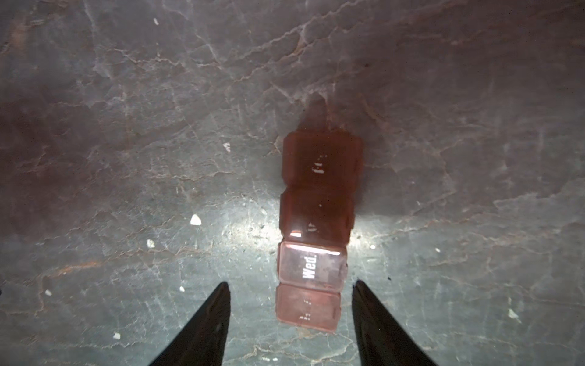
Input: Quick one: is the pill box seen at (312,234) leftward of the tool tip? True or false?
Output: False
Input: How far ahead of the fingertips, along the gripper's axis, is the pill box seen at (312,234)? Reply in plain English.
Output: Looks like 27 millimeters.
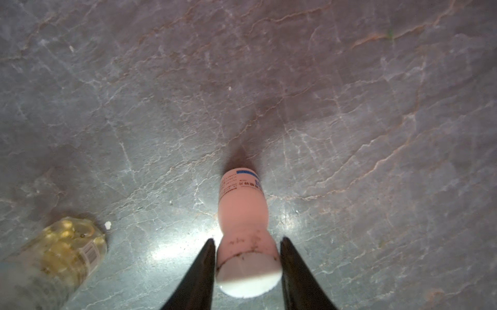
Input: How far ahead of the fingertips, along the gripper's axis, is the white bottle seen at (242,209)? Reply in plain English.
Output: Looks like 15 millimeters.
